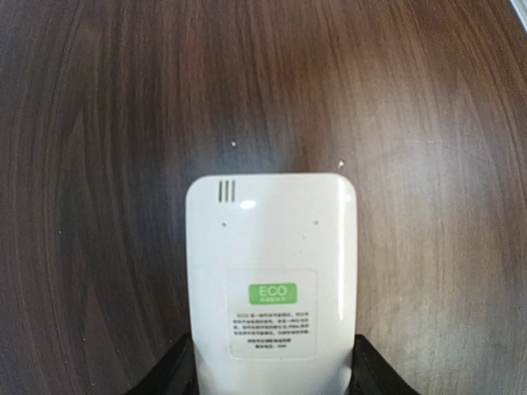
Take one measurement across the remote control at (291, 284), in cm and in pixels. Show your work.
Real size ≈ 5.4 cm
Endpoints: (188, 284), (356, 284)
Apparent size = 356 - 188 = 168 px
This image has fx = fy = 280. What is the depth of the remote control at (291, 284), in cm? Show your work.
Distance = focal length × real size / apparent size = 280 × 5.4 / 168 = 9.0 cm
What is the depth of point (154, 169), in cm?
10.6
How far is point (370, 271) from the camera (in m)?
0.102
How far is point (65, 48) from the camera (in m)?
0.113
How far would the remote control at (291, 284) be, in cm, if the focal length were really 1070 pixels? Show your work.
Distance = focal length × real size / apparent size = 1070 × 5.4 / 168 = 34.4 cm
